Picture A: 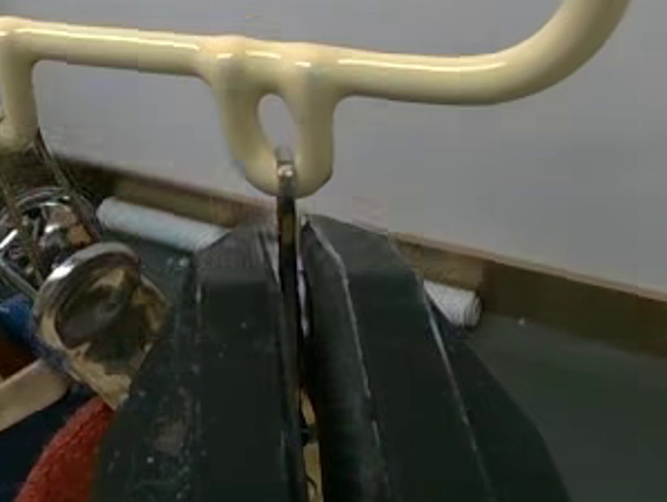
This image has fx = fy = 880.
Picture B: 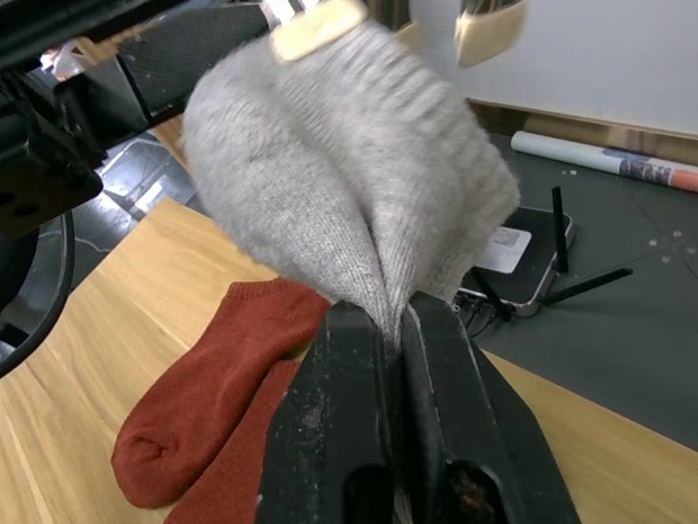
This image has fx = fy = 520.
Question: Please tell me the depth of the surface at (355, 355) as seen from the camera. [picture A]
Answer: 7.4 centimeters

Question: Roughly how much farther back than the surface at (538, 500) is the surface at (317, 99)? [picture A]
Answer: 2.9 centimeters

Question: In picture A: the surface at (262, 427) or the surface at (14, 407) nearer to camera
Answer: the surface at (262, 427)

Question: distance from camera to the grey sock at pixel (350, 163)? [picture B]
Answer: 10.4 centimeters

